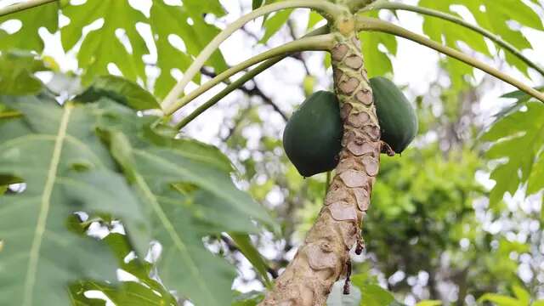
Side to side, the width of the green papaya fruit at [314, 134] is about 0.10 m.
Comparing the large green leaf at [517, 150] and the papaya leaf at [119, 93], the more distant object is the large green leaf.
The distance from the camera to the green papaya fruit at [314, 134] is 2.32 m.
